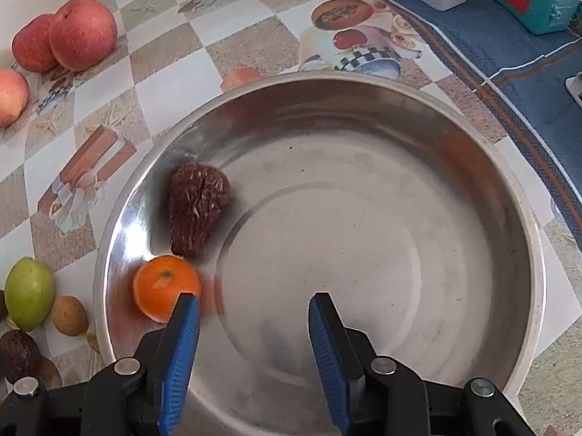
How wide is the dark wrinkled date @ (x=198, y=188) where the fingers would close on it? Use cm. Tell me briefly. The dark wrinkled date @ (x=198, y=188): about 3.0 centimetres.
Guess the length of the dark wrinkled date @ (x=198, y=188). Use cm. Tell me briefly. Around 4.9 centimetres, longest side.
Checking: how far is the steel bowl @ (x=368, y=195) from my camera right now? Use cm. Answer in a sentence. Its depth is about 18.4 centimetres.
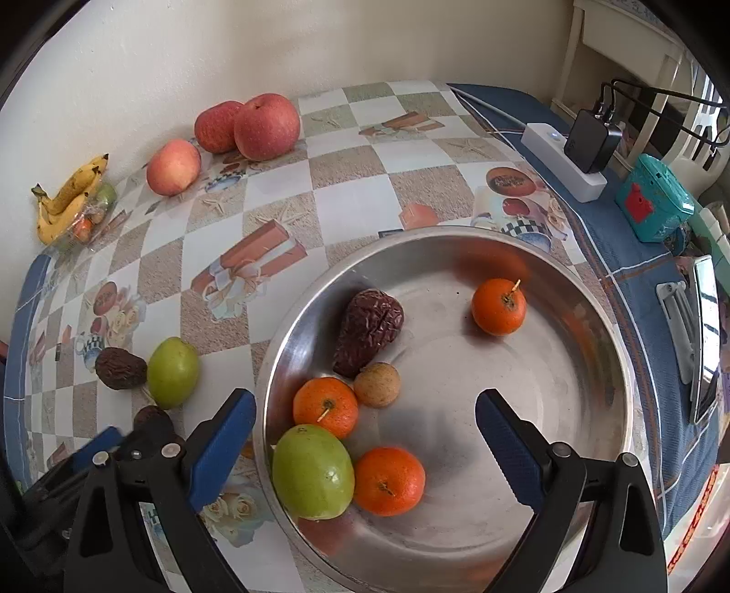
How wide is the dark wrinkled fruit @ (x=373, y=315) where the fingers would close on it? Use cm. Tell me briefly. The dark wrinkled fruit @ (x=373, y=315): about 2.9 centimetres.
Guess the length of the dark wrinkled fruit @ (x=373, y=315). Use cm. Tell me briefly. Around 5.2 centimetres, longest side.
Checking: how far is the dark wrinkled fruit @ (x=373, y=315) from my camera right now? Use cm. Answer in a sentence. Its depth is about 15.2 centimetres.
